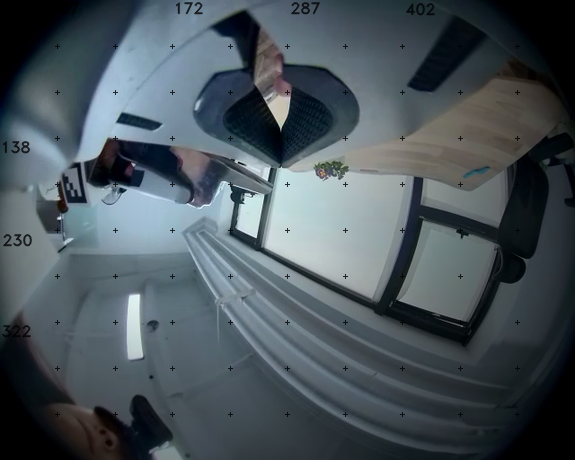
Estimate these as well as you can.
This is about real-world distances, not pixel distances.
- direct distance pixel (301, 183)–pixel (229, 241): 143 cm.
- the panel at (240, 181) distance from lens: 20 cm.
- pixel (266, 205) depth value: 186 cm.
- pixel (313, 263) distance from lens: 147 cm.
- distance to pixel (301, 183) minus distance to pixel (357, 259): 42 cm.
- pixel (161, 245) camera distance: 232 cm.
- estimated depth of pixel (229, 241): 211 cm.
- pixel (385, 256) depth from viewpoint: 101 cm.
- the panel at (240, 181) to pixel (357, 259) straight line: 127 cm.
